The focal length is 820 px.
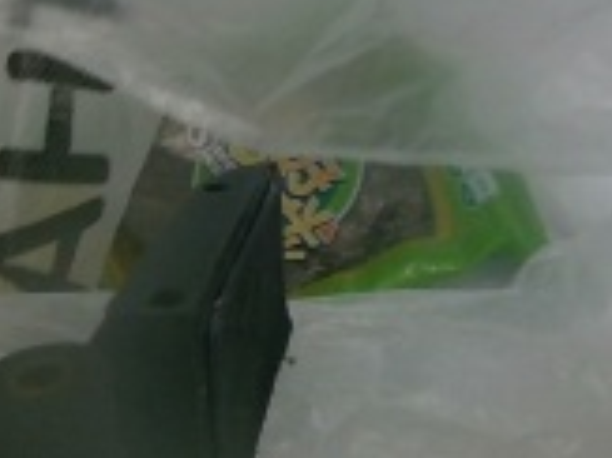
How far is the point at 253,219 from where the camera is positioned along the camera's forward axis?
88 millimetres

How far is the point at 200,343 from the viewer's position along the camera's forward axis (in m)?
0.072

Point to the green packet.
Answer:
[399,219]

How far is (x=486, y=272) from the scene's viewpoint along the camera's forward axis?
0.208 meters

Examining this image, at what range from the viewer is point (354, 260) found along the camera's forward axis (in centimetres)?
21.2

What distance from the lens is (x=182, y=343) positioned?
7.2cm

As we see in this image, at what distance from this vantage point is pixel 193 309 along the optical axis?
0.238 feet

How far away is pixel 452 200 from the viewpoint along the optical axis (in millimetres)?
211
